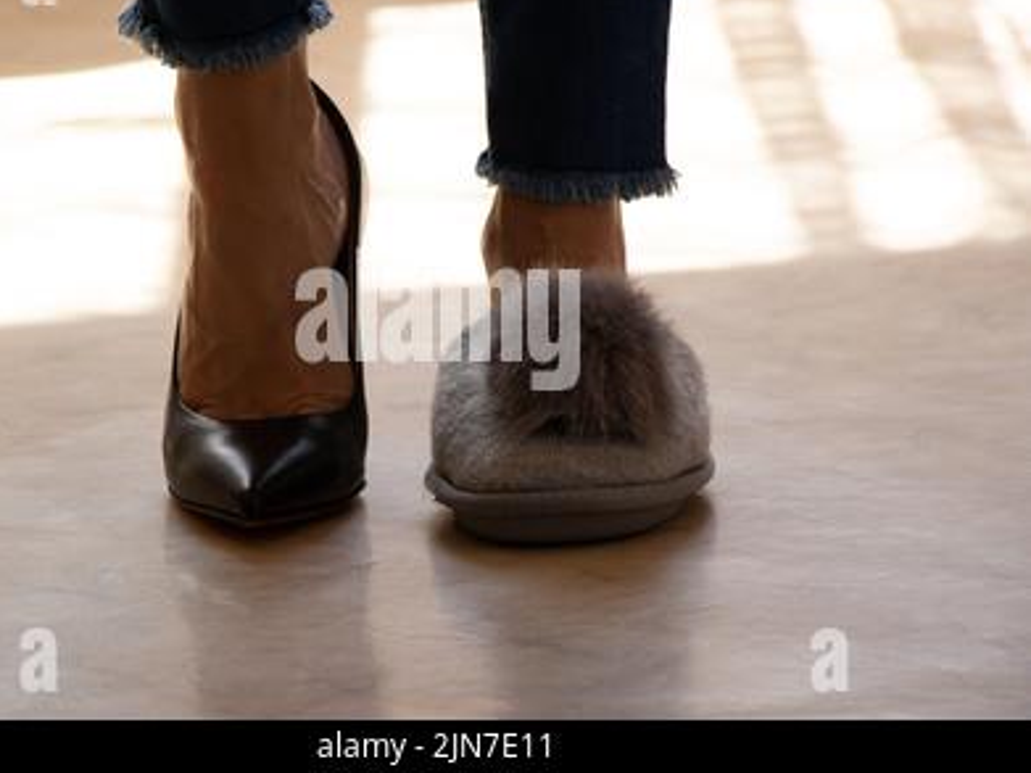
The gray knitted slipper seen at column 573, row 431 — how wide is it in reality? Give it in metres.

0.113 metres, roughly.

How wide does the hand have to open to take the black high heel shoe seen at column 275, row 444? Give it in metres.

Close to 0.079 metres.

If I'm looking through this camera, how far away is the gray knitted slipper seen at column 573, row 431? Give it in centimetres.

The camera is 146.0 centimetres from the gray knitted slipper seen at column 573, row 431.

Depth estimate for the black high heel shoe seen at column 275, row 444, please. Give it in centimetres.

Around 149.0 centimetres.

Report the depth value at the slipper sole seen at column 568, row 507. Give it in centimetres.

Estimated at 145.6 centimetres.

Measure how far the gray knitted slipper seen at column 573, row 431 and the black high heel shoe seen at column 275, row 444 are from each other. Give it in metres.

Straight line: 0.119 metres.

